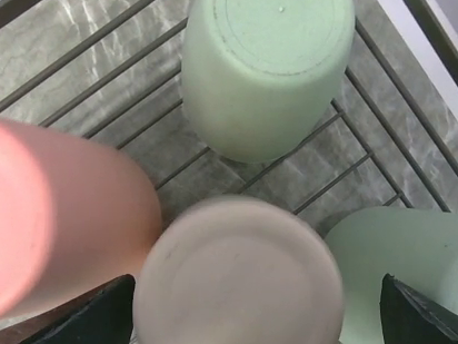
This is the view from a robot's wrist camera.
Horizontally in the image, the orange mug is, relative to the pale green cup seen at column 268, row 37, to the left.
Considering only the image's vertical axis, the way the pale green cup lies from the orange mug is up.
